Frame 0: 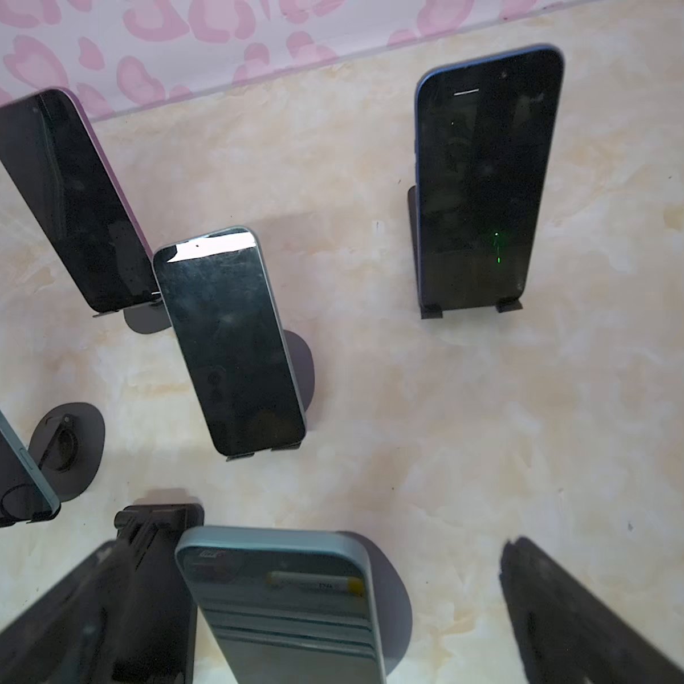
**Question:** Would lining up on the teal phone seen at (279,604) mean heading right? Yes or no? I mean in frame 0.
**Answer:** No.

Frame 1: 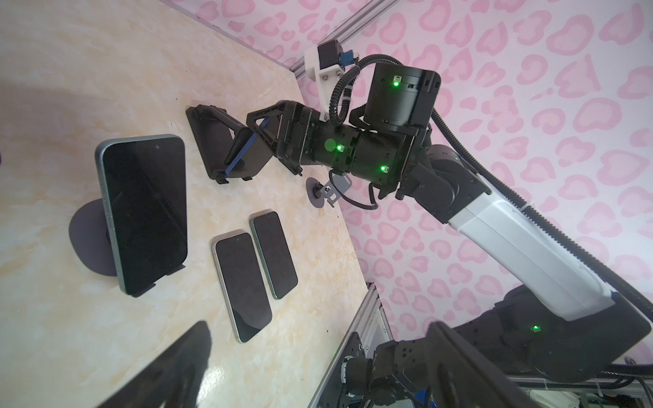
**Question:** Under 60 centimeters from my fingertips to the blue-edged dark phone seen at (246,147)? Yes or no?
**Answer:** Yes.

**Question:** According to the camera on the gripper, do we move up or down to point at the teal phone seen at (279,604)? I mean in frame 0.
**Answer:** down

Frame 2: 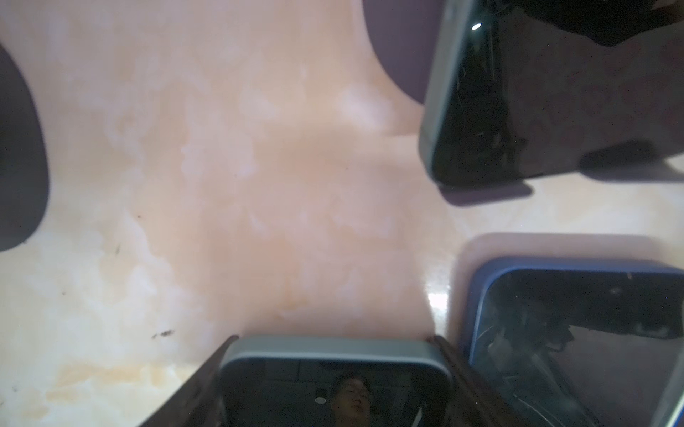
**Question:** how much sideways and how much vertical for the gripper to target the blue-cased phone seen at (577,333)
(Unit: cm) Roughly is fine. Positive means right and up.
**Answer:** +8, +2

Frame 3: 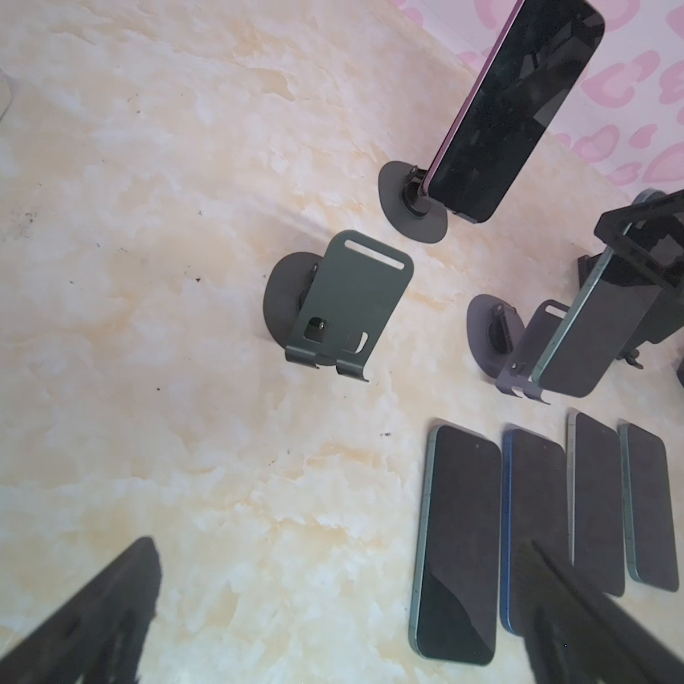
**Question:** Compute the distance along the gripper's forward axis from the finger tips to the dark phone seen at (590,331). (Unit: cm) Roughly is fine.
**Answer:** 20

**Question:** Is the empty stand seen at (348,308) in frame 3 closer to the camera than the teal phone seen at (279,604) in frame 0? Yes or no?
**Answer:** No.

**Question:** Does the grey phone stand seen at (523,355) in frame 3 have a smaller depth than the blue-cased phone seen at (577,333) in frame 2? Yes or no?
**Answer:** No.

